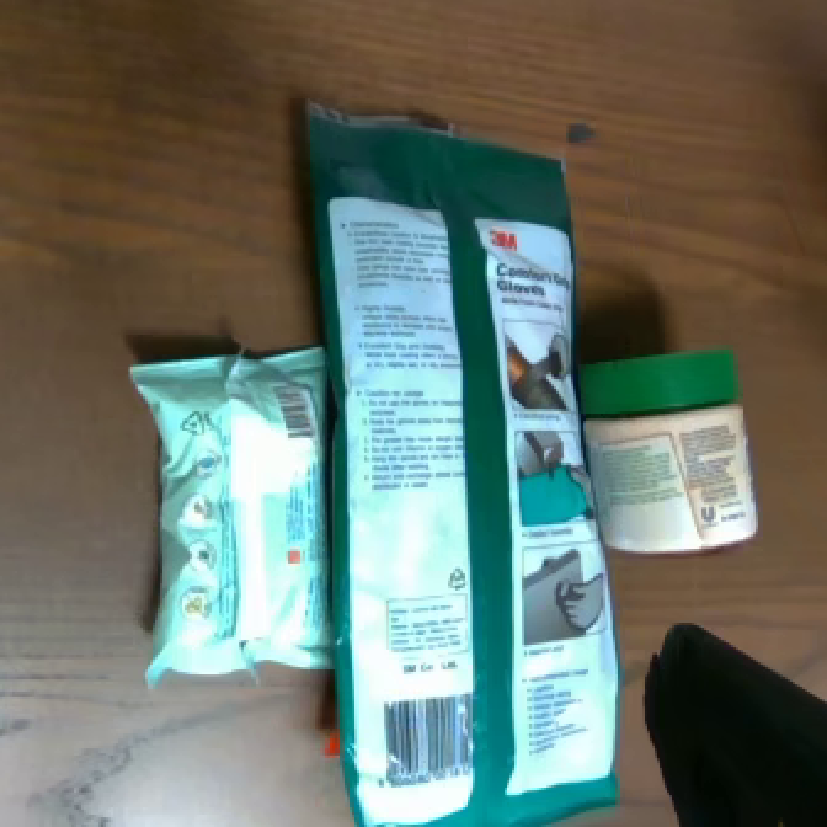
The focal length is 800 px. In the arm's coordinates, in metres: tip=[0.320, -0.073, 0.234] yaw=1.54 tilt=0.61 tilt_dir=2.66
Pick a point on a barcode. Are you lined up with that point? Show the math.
Barcode: pixel (422, 742)
Spot straight below the gripper: (141, 518)
Gap right in the image ≈ 0.098 m
Gap up in the image ≈ -0.079 m
Image right, in the arm's axes = (cos(yaw), sin(yaw)) = (cos(1.54), sin(1.54)) = (0.031, 1.000)
Image up, in the arm's axes = (-sin(yaw), cos(yaw)) = (-1.000, 0.031)
Move = gap right · image right + gap up · image up = 0.098 · (0.031, 1.000) + (-0.079) · (-1.000, 0.031) = (0.082, 0.096) m
Target = tip + move = (0.320, -0.073) + (0.082, 0.096) = (0.402, 0.023) m
Length of the move = √(0.082² + 0.096²) = 0.126 m
Lined up (within 0.02 m)? 0.126 ≥ 0.02, so no
